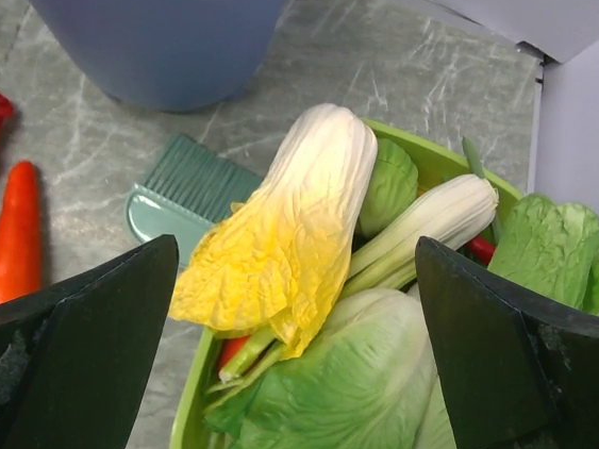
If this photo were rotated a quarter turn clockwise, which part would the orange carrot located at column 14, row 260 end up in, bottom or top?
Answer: Top
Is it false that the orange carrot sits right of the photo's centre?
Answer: Yes
